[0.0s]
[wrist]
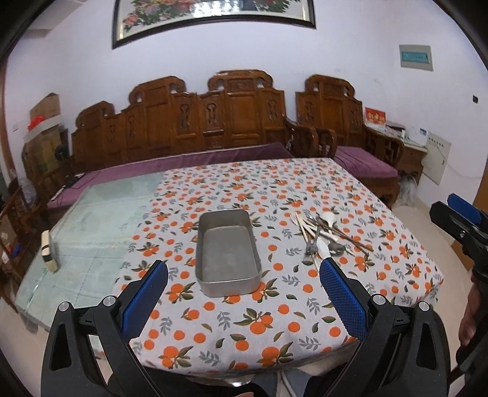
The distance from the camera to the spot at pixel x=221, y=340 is 10.2 in.
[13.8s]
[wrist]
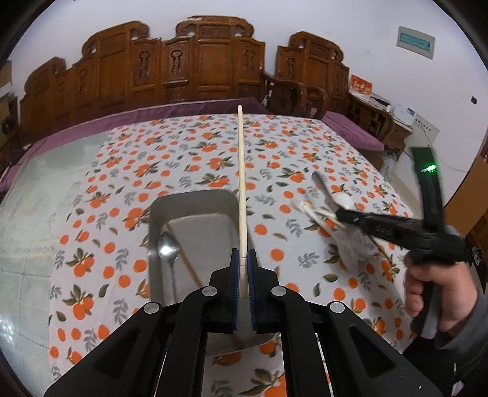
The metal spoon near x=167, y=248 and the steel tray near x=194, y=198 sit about 3.3 in from each other.
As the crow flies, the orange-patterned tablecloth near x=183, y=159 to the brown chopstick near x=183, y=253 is 9.4 in.
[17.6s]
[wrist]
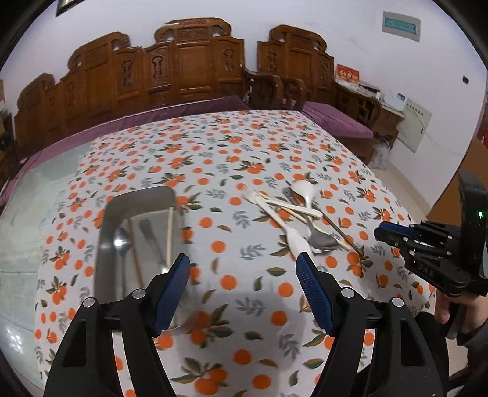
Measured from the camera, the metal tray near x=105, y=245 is 8.3 in away.
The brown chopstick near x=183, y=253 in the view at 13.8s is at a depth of 9.8 in.
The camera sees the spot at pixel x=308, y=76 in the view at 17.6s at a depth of 46.2 in.
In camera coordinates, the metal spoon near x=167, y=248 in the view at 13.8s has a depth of 9.1 in.
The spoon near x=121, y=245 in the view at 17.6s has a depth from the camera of 9.6 in.
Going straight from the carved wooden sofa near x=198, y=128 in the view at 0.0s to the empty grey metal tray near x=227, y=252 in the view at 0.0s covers 48.8 in.
